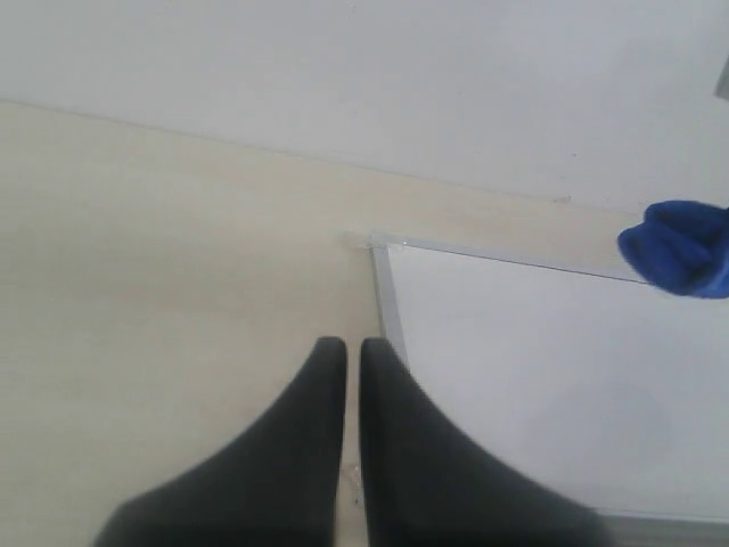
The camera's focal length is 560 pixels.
Estimate how far from the lens the spot at [31, 497] is. (in millimetres) Tell me briefly.
=> I'd say 279mm.
From the spot at [726, 247], how far is the cloth located at [680, 245] in millimetres? Tell me briefly.
=> About 21mm apart.
what depth is the cloth located at [680, 245] at
(in millimetres) Tell me briefly.
=> I'd estimate 297mm.
Determine whether the spot at [220, 207] or the spot at [74, 331] is closer to the camera. Tell me briefly.
=> The spot at [74, 331], by the look of it.
